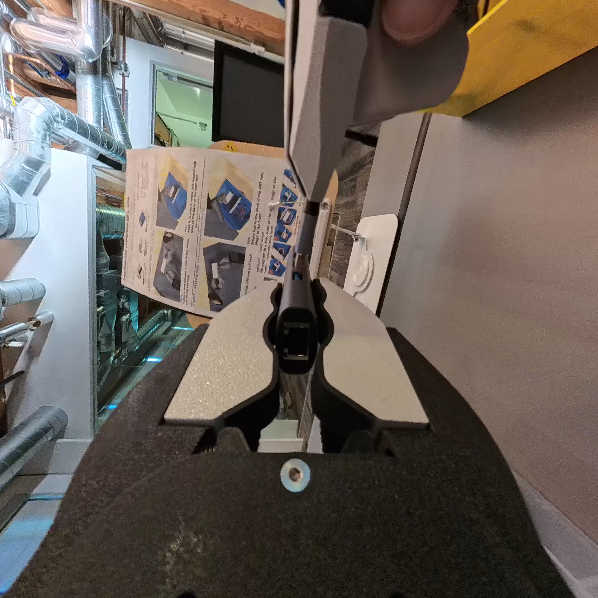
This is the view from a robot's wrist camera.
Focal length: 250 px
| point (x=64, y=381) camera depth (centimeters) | 259 |
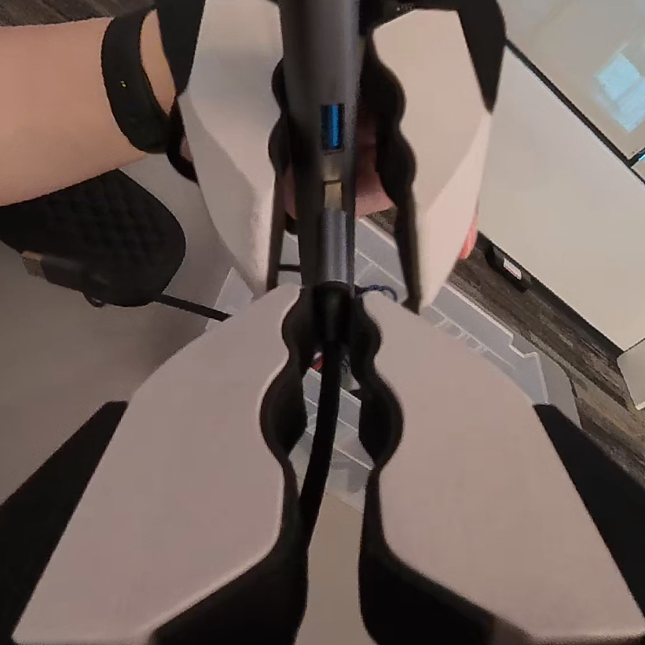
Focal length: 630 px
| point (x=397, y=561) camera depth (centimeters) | 7 |
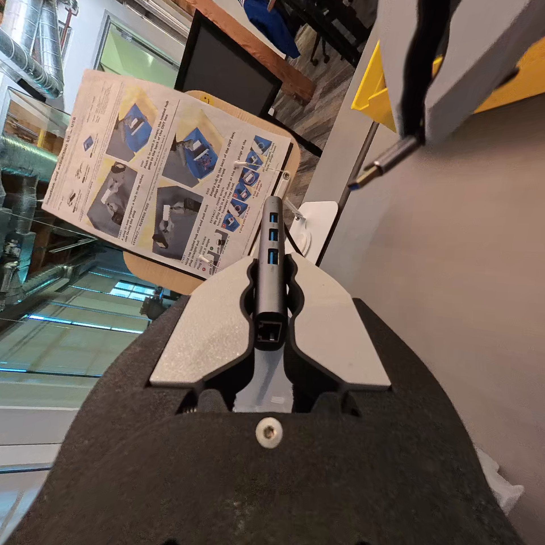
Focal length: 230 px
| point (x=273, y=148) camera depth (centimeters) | 40 |
